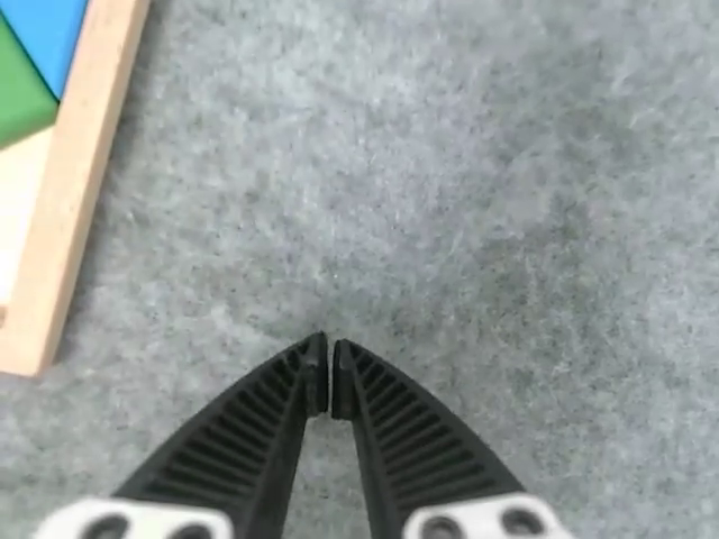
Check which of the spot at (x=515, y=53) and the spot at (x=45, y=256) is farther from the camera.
spot at (x=515, y=53)

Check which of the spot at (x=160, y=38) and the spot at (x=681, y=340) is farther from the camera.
spot at (x=681, y=340)

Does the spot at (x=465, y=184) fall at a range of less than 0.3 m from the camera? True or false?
True.

